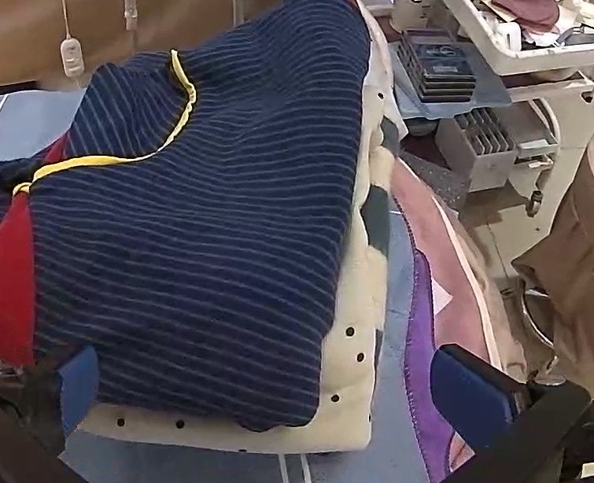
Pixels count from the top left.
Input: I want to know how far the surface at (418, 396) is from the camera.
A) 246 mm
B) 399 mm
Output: B
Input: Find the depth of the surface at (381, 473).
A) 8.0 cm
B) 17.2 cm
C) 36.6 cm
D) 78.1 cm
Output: C
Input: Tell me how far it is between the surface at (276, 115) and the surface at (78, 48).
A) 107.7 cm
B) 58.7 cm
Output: A
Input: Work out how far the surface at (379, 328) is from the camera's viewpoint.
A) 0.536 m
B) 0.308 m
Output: B
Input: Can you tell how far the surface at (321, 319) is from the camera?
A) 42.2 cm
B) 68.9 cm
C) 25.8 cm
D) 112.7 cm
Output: C
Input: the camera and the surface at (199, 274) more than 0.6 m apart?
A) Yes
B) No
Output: B
